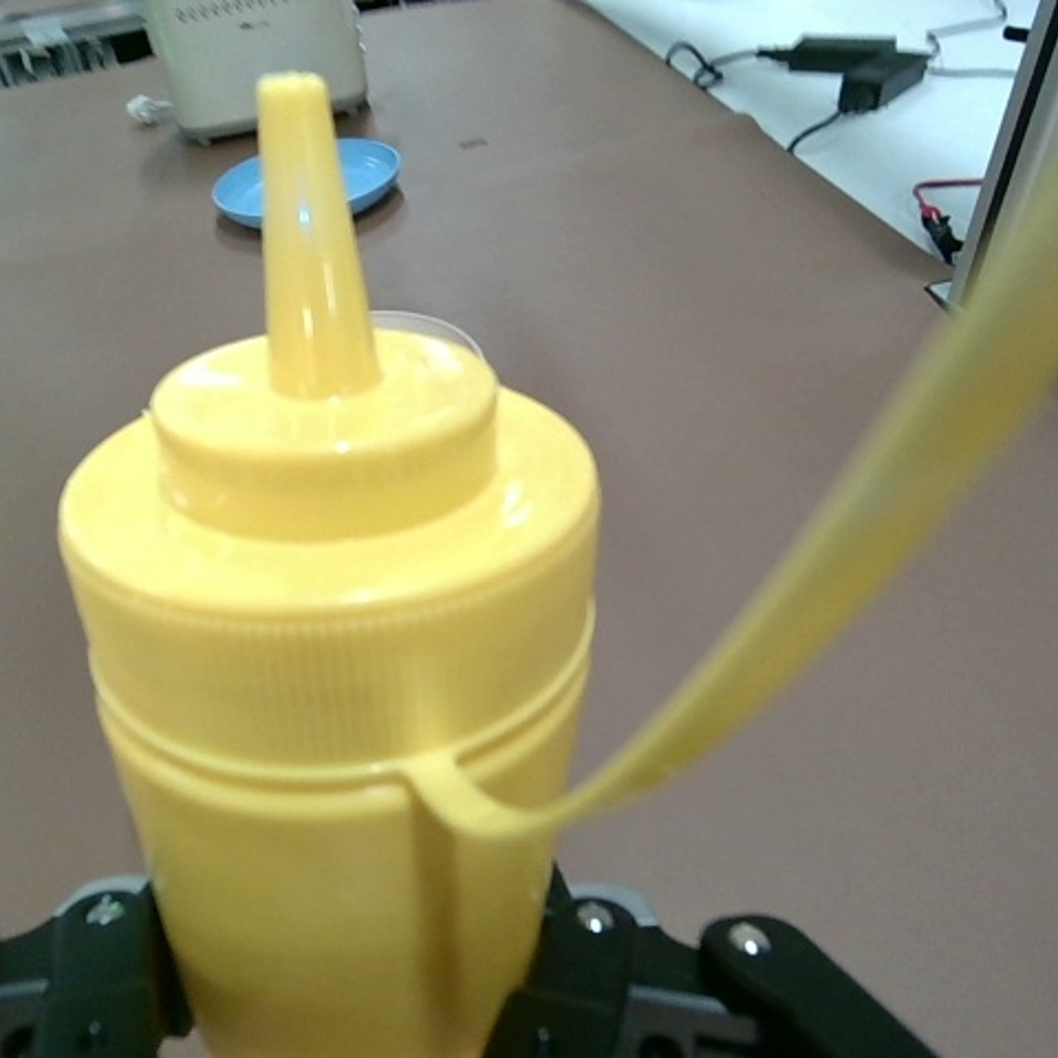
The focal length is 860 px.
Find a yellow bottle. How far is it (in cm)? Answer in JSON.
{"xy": [329, 556], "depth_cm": 7.6}
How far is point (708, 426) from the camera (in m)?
0.54
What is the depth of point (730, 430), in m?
0.53
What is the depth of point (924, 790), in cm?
35.1
